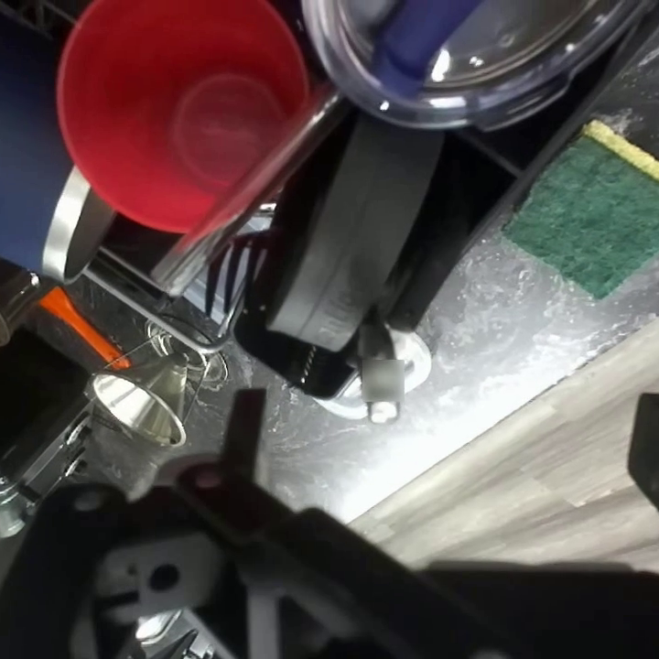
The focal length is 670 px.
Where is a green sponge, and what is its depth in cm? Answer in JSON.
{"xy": [612, 204], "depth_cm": 34.0}
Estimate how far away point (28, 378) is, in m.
0.89
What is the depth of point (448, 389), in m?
0.54
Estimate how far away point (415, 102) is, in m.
0.17
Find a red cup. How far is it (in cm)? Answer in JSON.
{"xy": [181, 74], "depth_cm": 26.6}
